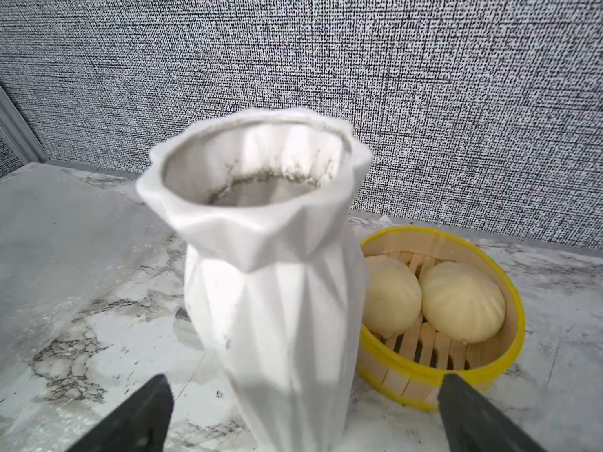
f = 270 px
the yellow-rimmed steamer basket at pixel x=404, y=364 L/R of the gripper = right
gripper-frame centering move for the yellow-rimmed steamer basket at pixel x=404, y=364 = 3 inches right and 4 inches down
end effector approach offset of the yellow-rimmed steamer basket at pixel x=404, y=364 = 3 inches
